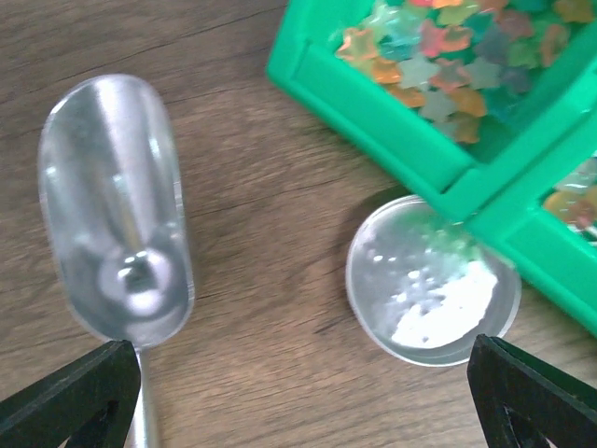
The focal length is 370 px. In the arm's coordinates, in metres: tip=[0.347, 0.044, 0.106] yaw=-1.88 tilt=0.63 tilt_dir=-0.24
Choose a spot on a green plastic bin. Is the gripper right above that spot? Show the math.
Green plastic bin: pixel (457, 179)
Going straight down, the gripper lands at: (313, 329)
Gap right in the picture: about 0.063 m
Gap up in the picture: about 0.064 m
Picture right, in the arm's axes = (cos(yaw), sin(yaw)) = (cos(-1.88), sin(-1.88)) = (-0.304, -0.953)
Picture up, in the arm's axes = (-sin(yaw), cos(yaw)) = (0.953, -0.304)
Move = gap right * picture right + gap up * picture up = 0.063 * (-0.304, -0.953) + 0.064 * (0.953, -0.304) = (0.042, -0.079) m
New position = tip + move = (0.347, 0.044) + (0.042, -0.079) = (0.389, -0.035) m
Length of the move = sqrt(0.042^2 + (-0.079)^2) = 0.089 m
Lined up (within 0.02 m)? 0.089 >= 0.02, so no
